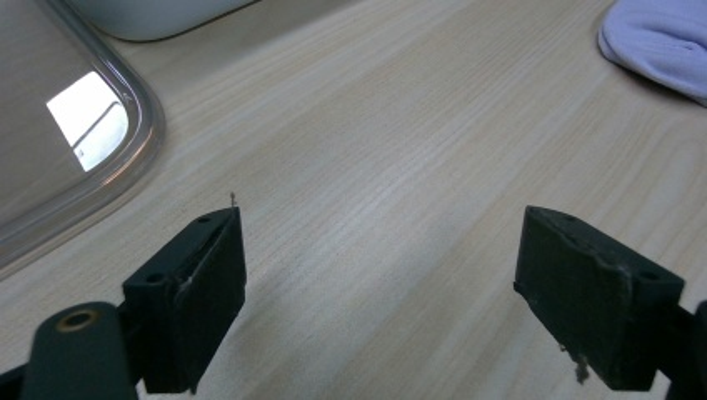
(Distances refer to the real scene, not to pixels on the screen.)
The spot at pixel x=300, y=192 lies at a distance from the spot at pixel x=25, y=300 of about 9 centimetres.
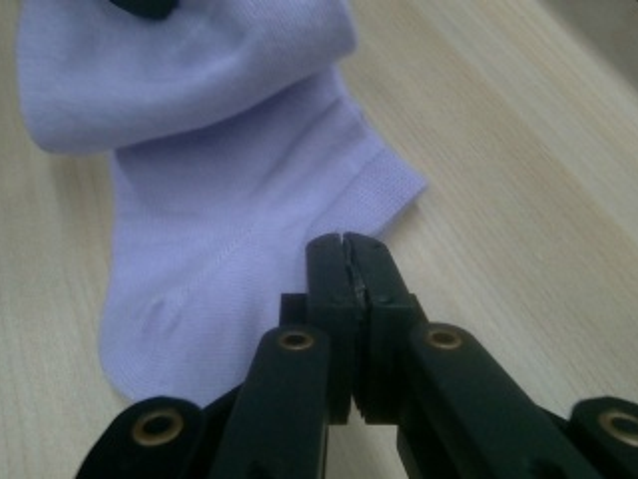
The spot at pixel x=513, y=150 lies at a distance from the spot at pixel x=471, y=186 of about 2 centimetres.
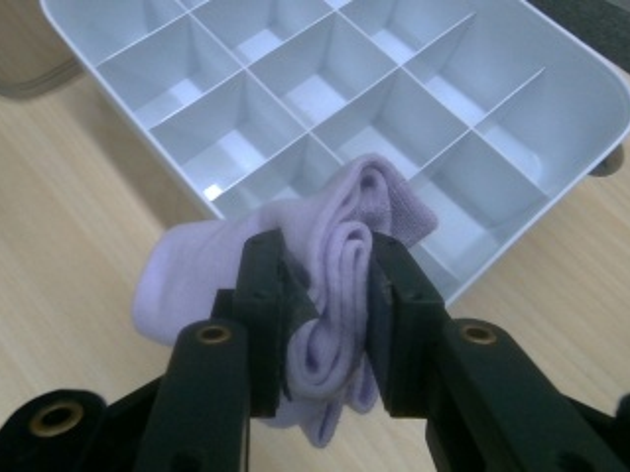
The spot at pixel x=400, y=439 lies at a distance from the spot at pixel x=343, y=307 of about 21 centimetres.
